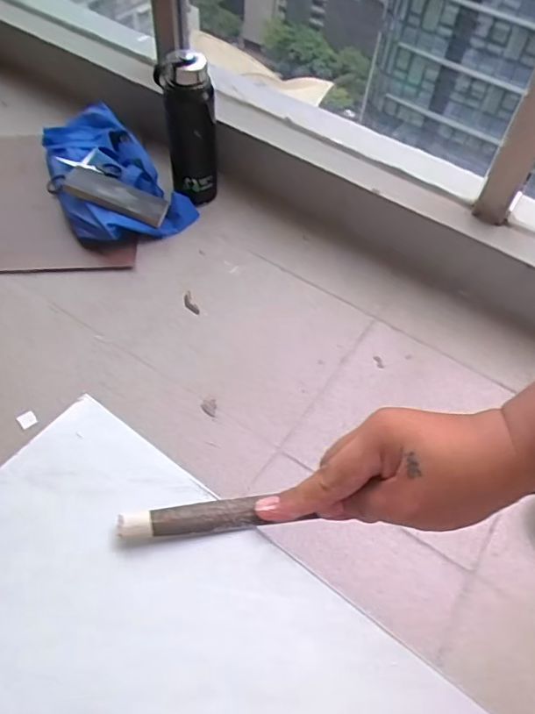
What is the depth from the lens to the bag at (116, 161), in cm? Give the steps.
Opposite edges: (57, 126), (154, 239)
True span across the line of sight ≈ 29.5 cm
Apparent span = sqrt((154 - 57)^2 + (239 - 126)^2) = 149 px
Focal length ≈ 540 px
Distance = focal length * true span / apparent span = 540 * 29.5 / 149 = 106.9 cm
